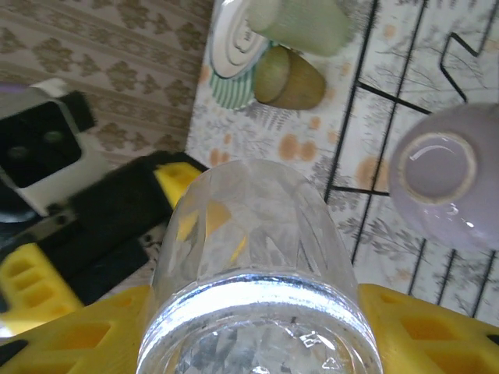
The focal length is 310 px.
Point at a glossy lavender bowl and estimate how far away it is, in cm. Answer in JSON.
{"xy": [444, 165], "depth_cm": 20.2}
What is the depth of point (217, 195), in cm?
9.6
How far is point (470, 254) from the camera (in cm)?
26.1
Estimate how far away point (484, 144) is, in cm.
18.8
